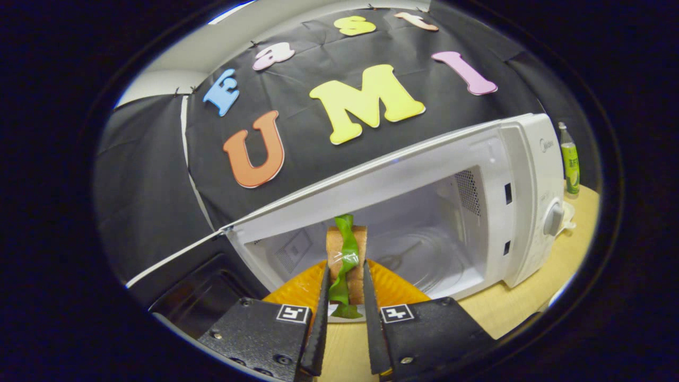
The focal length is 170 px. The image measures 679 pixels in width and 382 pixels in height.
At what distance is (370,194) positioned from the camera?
13.0cm

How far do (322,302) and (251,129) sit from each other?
680 mm

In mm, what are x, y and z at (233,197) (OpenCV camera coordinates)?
(-451, 18, 606)

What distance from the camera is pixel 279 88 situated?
19.99 inches

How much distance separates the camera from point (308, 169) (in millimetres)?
532

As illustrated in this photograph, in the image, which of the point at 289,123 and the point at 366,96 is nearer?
the point at 366,96

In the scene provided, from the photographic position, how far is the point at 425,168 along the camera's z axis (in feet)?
0.386

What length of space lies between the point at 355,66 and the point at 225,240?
0.681m

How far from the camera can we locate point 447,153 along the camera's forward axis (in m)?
0.111

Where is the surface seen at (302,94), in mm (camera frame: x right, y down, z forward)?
(-143, -406, 500)

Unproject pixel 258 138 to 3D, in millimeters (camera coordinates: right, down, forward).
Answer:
(-314, -234, 551)

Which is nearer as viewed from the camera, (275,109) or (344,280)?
(344,280)

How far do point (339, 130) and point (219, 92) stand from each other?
2.395ft

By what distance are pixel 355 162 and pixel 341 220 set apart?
38.3cm

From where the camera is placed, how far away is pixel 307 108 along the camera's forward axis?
50.4cm

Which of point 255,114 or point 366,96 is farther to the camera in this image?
point 255,114

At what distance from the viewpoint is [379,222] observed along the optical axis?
0.383 m

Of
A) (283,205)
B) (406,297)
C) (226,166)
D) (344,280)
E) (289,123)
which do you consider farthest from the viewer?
(226,166)

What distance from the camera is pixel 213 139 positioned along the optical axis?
580 mm

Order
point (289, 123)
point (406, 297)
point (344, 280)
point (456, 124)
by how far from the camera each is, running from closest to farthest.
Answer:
point (406, 297) < point (344, 280) < point (456, 124) < point (289, 123)

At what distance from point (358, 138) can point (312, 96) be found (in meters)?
0.248

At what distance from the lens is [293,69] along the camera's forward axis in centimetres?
48.5

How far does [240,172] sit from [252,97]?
366 mm
